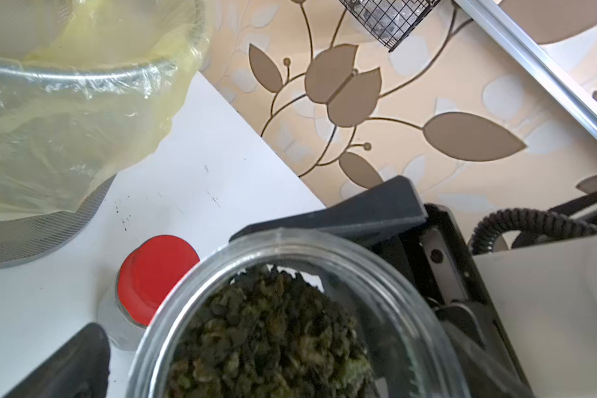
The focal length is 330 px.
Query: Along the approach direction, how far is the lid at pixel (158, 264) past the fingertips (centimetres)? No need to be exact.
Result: Approx. 15 centimeters
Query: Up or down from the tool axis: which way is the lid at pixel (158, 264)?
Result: Down
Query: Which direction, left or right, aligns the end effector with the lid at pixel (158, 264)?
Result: Left
